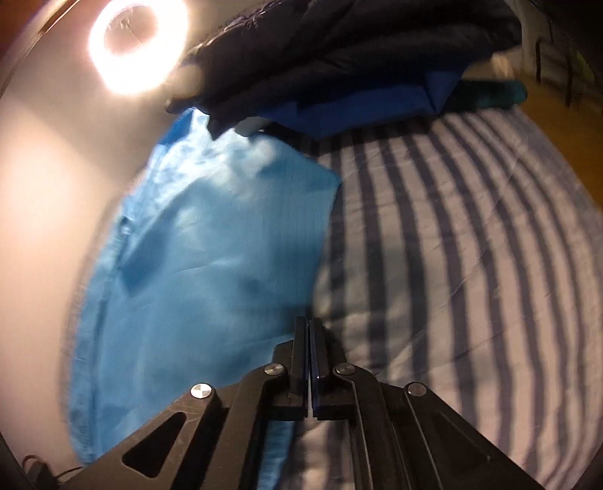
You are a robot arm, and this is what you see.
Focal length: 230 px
What is the distance between the camera and the striped bed sheet at pixel (452, 264) in mm? Use a full sentence. Answer: The striped bed sheet at pixel (452, 264) lies at roughly 115 millimeters from the camera.
Note to self: check how much farther the spot at pixel (140, 259) is from the camera than the spot at pixel (456, 405). Report lengths in mm. Use a full sentence. Answer: How much farther the spot at pixel (140, 259) is than the spot at pixel (456, 405) from the camera: 163 millimeters.
At what distance from the camera does the spot at pixel (356, 140) appear in mm? Use a full sentence. Answer: The z-distance from the camera to the spot at pixel (356, 140) is 200 millimeters.
Hey, which is nearer the camera, the spot at pixel (460, 386) or the spot at pixel (469, 248)? Use a full sentence. Answer: Looking at the spot at pixel (460, 386) and the spot at pixel (469, 248), the camera sits closer to the spot at pixel (460, 386).
Need depth of the spot at pixel (402, 395) from the camera. Report lengths in mm. Use a full sentence. Answer: From the viewpoint of this photo, the spot at pixel (402, 395) is 67 millimeters away.
